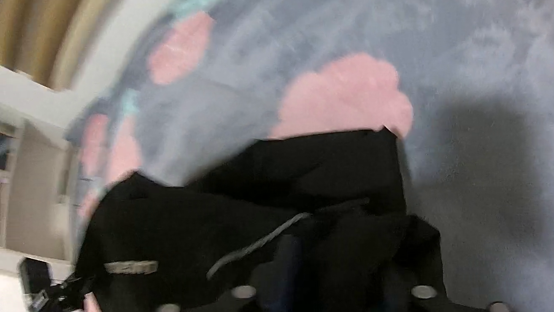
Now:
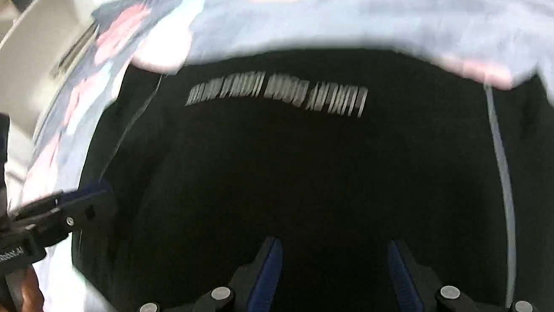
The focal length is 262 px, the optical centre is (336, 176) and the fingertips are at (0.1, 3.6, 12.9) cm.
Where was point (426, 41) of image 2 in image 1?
[288, 66]
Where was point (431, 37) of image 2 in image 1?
[288, 57]
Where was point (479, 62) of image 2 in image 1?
[337, 62]
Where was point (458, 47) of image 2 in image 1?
[316, 51]
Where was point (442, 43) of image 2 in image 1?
[300, 57]
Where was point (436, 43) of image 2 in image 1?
[295, 62]
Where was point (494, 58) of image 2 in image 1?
[353, 44]
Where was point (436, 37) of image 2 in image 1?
[294, 54]
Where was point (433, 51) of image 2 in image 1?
[295, 75]
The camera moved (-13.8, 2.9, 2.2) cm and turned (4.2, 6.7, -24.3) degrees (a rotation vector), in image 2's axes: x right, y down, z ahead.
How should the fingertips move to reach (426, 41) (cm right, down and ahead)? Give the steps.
Same point in image 1: (288, 66)
Lens distortion: too large to triangulate
Estimated depth ≈ 26.4 cm
Right of the camera ≈ 10.5 cm
Down from the camera ≈ -15.8 cm
Offset = (right, down, depth) − fingertips = (10.5, -15.8, 26.4) − (0.1, 3.6, 12.9) = (10.4, -19.4, 13.5) cm
Between the fingers? no
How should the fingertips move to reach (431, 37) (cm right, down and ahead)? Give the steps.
Same point in image 1: (288, 57)
Lens distortion: too large to triangulate
Estimated depth ≈ 26.5 cm
Right of the camera ≈ 11.2 cm
Down from the camera ≈ -16.4 cm
Offset = (right, down, depth) − fingertips = (11.2, -16.4, 26.5) − (0.1, 3.6, 12.9) = (11.1, -20.0, 13.6) cm
Between the fingers? no
